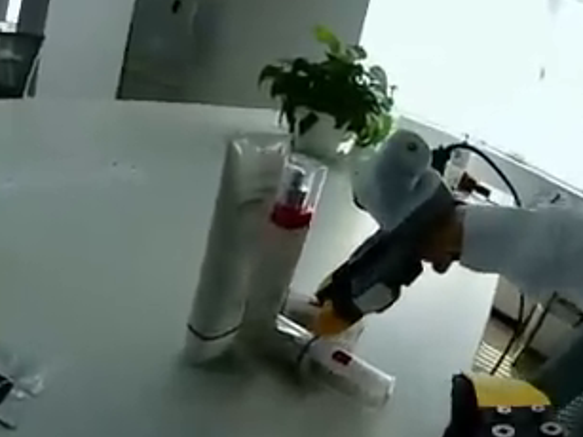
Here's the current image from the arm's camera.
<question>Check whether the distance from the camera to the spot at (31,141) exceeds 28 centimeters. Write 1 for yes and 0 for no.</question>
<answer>1</answer>
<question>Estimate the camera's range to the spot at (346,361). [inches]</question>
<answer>12.4 inches from the camera.</answer>
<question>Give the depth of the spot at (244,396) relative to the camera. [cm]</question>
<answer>Approximately 28.5 centimeters.</answer>
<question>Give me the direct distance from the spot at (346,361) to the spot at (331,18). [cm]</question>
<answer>approx 272.5 centimeters</answer>
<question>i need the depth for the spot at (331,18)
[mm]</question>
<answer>I'd estimate 2567 millimeters.</answer>
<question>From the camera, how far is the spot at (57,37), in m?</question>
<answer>I'd say 2.276 meters.</answer>
